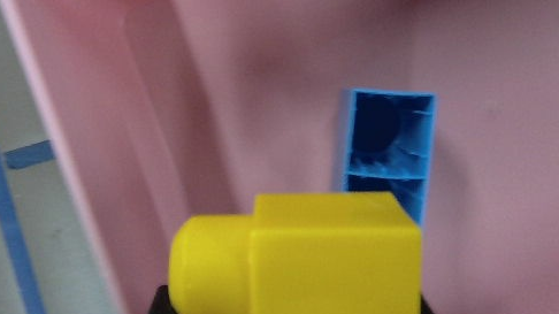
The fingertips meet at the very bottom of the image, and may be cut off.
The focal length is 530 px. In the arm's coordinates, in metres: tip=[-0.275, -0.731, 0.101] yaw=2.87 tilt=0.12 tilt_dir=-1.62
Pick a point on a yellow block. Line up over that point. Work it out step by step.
Yellow block: at (320, 277)
Where the gripper would land: (290, 303)
Gap right in the picture ≈ 0.006 m
Gap up in the picture ≈ 0.018 m
Picture right, in the arm's axes = (cos(yaw), sin(yaw)) = (cos(2.87), sin(2.87)) = (-0.963, 0.268)
Picture up, in the arm's axes = (-sin(yaw), cos(yaw)) = (-0.268, -0.963)
Move = gap right × picture right + gap up × picture up = 0.006 × (-0.963, 0.268) + 0.018 × (-0.268, -0.963) = (-0.011, -0.016) m
New position = tip + move = (-0.275, -0.731) + (-0.011, -0.016) = (-0.286, -0.747) m
Length of the move = √((-0.011)² + (-0.016)²) = 0.019 m
Lined up before moving (within 0.02 m)? 0.019 < 0.02, so yes
